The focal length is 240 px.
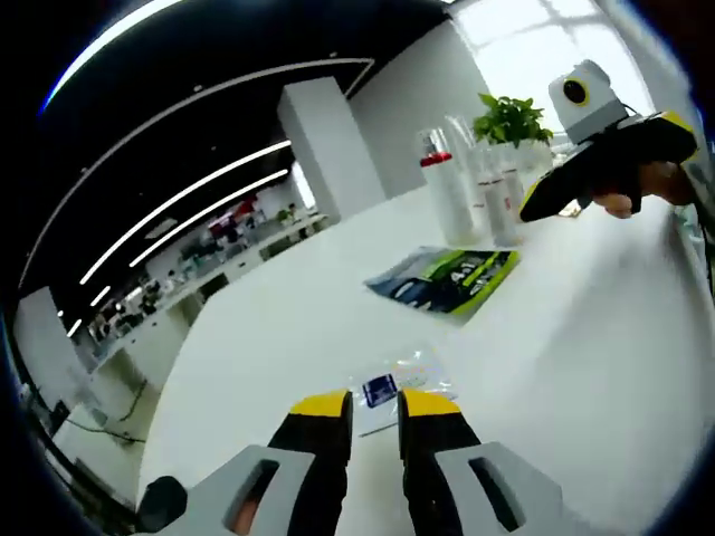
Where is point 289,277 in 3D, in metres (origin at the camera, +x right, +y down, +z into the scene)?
(-0.185, -0.010, 0.531)

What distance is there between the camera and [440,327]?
18.6 centimetres

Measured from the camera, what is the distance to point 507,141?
0.71 metres

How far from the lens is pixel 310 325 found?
0.915 ft

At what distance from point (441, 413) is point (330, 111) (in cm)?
328.4

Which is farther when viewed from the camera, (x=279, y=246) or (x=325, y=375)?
(x=279, y=246)

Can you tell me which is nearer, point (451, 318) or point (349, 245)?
point (451, 318)

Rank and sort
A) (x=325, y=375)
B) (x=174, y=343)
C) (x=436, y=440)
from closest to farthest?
(x=436, y=440), (x=325, y=375), (x=174, y=343)

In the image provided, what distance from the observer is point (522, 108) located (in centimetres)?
64.2

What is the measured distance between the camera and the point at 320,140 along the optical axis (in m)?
2.48

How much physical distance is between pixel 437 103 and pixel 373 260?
9.393 feet

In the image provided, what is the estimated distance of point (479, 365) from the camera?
0.14 metres

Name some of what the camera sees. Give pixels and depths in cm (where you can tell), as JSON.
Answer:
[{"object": "potted plant", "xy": [512, 117], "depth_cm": 66.4}, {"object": "white table", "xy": [581, 357]}, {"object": "red collar", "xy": [437, 159], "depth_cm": 26.5}, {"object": "blue label", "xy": [380, 390], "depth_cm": 15.1}]

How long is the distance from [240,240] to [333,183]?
7.805ft

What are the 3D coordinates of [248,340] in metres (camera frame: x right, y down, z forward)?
(-0.175, 0.085, 0.305)

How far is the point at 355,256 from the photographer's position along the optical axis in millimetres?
470

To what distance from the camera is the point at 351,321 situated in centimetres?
25.1

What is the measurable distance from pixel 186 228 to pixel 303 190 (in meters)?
2.82
